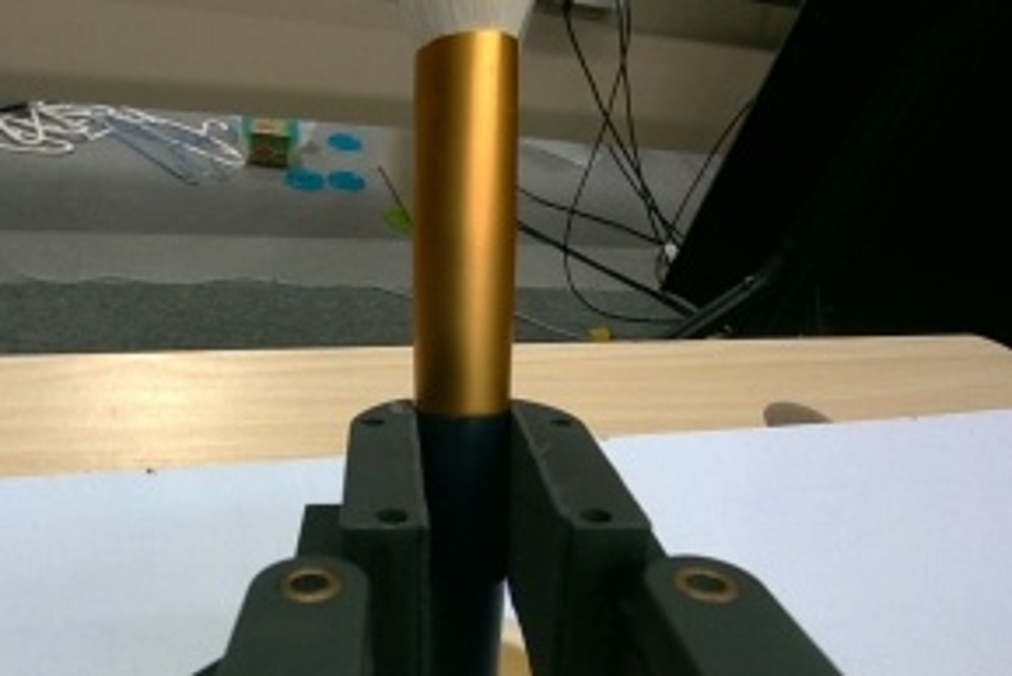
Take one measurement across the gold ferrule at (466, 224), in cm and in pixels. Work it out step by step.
Actual size: about 1.1 cm
Opposite edges: (414, 224), (513, 224)
Size in pixels = 513 - 414 = 99 px
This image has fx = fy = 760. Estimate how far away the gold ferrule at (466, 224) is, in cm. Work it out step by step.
Depth = focal length * actual size / size in pixels = 760 * 1.1 / 99 = 8.4 cm
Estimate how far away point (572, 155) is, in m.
2.321
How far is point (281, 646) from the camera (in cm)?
5.8
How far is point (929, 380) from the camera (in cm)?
49.2
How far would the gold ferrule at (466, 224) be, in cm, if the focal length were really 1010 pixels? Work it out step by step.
Depth = focal length * actual size / size in pixels = 1010 * 1.1 / 99 = 11.2 cm
